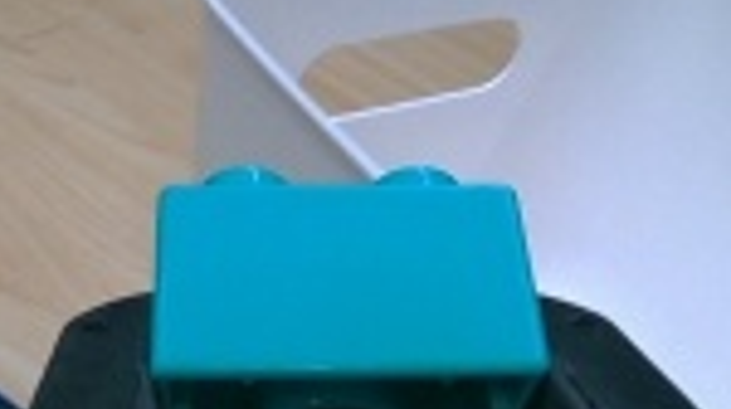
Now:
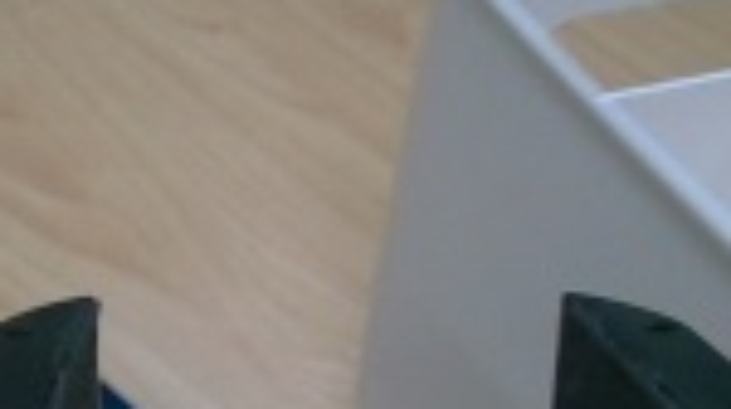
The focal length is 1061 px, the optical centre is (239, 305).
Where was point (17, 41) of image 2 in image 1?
out of view
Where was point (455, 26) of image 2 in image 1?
[214, 54]
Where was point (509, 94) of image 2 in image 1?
[250, 100]
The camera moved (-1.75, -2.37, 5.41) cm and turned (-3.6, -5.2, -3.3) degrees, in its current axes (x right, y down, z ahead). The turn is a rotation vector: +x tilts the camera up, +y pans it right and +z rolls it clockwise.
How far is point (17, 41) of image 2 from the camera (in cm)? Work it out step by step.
In image 1: out of view, so can't triangulate
Depth ≈ 41.1 cm
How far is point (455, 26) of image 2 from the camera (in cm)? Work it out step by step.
In image 1: (214, 54)
Lens distortion: small
Without the rotation = (214, 54) rotated by (3.6, 5.2, 3.3) degrees = (328, -17)
Parallax in x = 328 - 455 = -127 px
Pixels from centre = 328 - 239 = 89 px
Depth = (focal length × move right - pixels from centre × move ahead) / parallax = (1061 × (-1.75) - 89 × 5.41) / (-127) = (-1856.75 - 481.49) / (-127) = -2338.24 / (-127) = 18.4 cm
